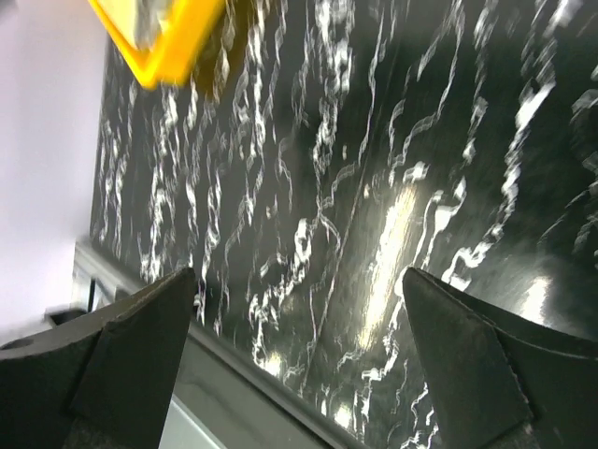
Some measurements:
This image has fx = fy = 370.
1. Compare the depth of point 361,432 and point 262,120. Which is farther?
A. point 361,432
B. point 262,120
B
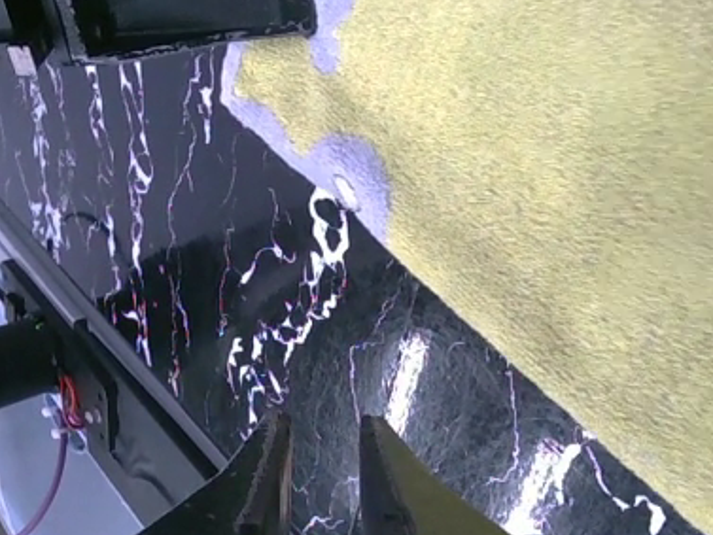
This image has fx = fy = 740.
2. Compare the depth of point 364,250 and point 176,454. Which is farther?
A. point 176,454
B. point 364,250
A
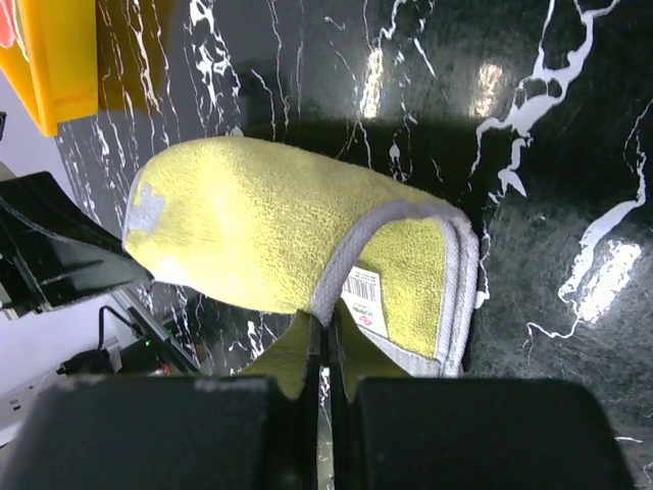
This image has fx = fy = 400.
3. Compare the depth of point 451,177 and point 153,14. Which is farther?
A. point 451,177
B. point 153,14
B
